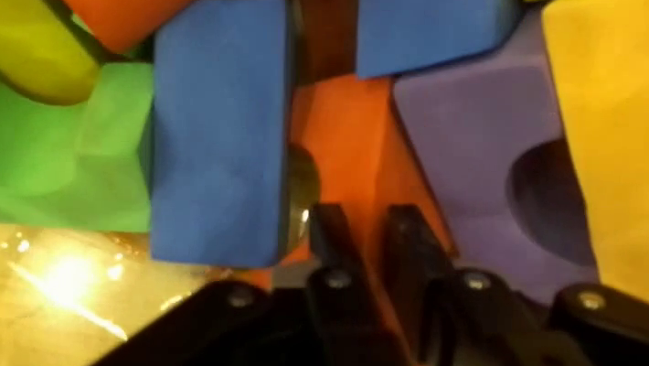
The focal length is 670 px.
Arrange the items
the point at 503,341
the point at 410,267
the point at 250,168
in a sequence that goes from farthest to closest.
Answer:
1. the point at 250,168
2. the point at 410,267
3. the point at 503,341

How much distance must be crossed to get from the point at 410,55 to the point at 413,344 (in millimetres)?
65

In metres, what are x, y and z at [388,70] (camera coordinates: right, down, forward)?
(0.015, -0.027, 0.161)

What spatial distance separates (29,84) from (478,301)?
13.4 cm

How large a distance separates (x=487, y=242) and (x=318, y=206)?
0.047m

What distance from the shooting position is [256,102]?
16.6 centimetres

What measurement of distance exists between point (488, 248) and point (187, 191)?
0.262 feet

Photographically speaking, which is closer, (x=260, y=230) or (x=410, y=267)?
(x=410, y=267)

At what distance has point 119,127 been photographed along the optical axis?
16.6 cm

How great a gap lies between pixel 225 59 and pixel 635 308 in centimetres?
10.4

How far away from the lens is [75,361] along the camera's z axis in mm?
289

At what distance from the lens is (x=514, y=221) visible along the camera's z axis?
0.567 feet

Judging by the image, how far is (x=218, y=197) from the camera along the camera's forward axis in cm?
17.0

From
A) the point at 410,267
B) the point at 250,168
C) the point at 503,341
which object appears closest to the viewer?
the point at 503,341

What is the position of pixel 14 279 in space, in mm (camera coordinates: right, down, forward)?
(-135, 42, 281)

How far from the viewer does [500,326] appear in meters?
0.113

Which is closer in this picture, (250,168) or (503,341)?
(503,341)

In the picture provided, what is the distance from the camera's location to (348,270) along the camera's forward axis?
132mm

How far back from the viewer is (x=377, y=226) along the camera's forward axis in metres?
0.161

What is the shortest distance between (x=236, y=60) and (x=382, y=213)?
0.171ft

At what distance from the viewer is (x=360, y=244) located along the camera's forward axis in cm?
16.0

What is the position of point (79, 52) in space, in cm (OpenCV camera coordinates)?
(-6.5, -3.5, 17.2)

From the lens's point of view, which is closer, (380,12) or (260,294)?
(260,294)
